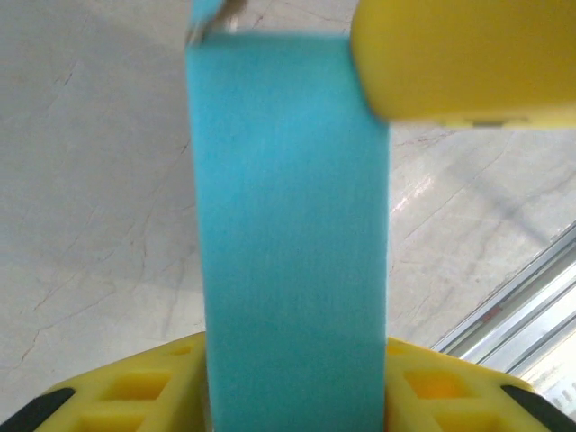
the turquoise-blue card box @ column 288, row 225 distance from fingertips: 4.9cm
